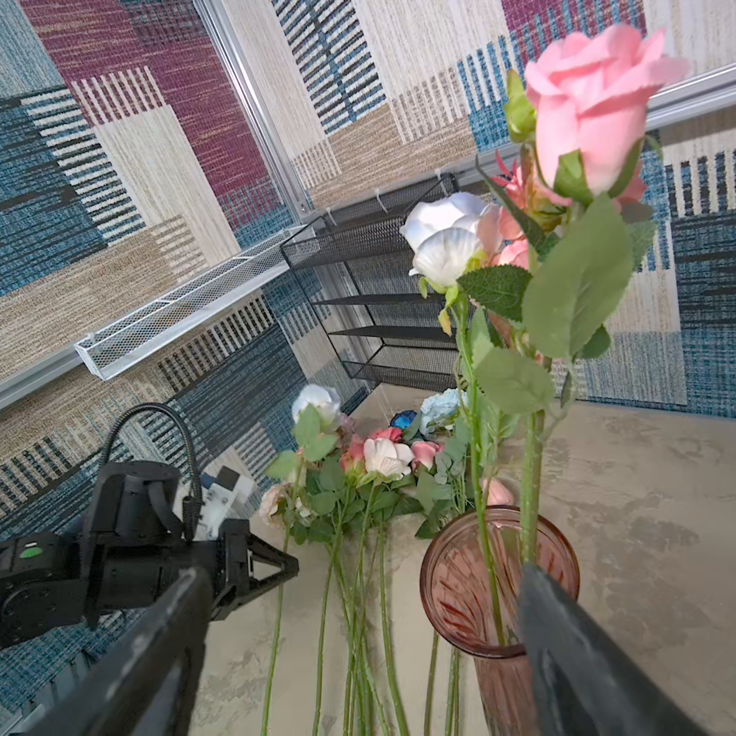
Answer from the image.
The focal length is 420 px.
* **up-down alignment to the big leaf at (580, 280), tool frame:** 3 centimeters up
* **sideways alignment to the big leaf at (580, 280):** 10 centimeters to the right
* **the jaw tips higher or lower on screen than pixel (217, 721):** higher
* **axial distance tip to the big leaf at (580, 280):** 13 centimeters
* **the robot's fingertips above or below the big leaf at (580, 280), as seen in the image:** below
